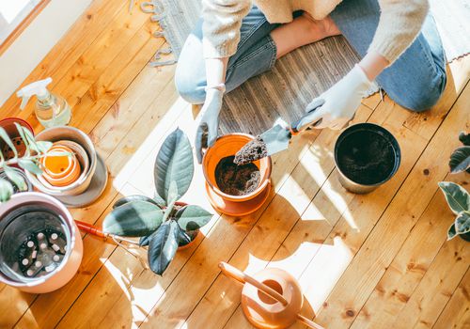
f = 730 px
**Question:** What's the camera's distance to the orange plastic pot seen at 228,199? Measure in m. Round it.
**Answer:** 1.7 m.

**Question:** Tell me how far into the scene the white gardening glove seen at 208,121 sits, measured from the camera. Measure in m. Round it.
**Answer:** 1.7 m.

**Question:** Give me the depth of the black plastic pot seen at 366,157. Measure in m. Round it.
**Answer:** 1.8 m.

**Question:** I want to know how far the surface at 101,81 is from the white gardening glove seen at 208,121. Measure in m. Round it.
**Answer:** 0.4 m.

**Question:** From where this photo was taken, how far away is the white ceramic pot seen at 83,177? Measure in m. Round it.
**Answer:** 1.7 m.

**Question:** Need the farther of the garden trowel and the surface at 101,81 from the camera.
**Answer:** The surface at 101,81.

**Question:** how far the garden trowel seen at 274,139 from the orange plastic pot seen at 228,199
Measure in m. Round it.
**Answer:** 0.2 m.

